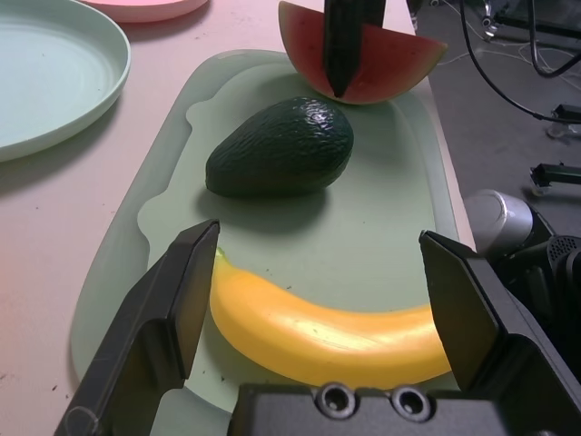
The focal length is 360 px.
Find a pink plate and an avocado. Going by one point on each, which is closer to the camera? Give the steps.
Pink plate: pixel (136, 14), depth ≈ 32.9 cm
Avocado: pixel (291, 149), depth ≈ 20.7 cm
Compare the depths: 20.7 < 32.9
Answer: avocado
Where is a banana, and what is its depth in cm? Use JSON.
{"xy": [313, 344], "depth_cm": 16.8}
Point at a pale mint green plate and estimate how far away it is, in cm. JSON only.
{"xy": [341, 244], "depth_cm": 23.5}
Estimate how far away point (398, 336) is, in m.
0.178
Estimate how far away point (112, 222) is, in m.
0.219
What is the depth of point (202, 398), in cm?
17.1
